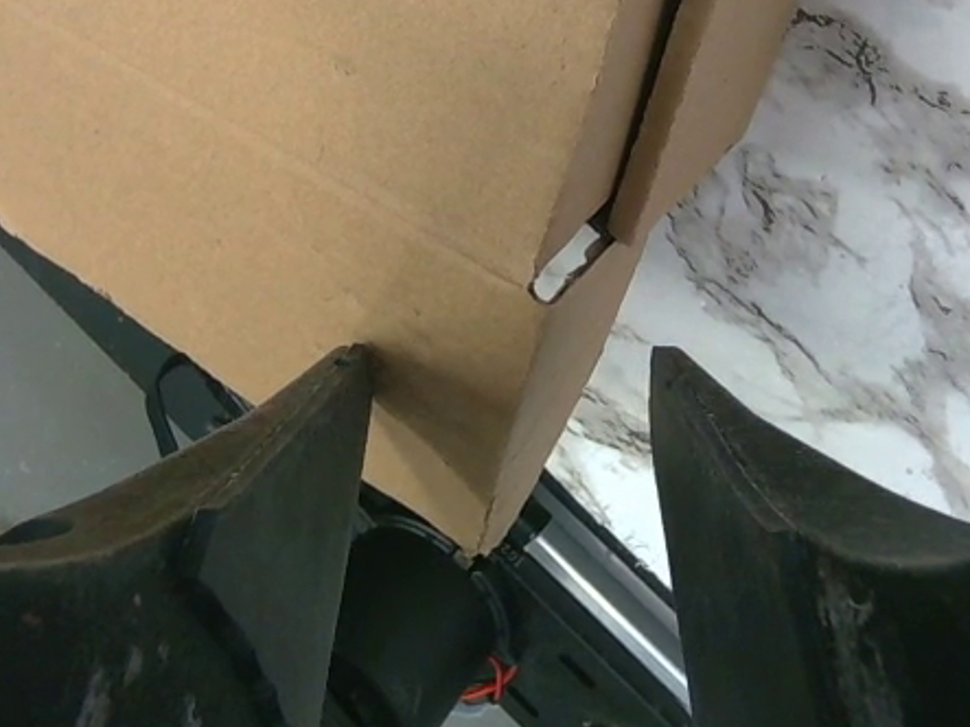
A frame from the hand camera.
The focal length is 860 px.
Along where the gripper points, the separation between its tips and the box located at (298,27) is 2.7 centimeters.
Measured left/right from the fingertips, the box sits 3.1 centimeters left.
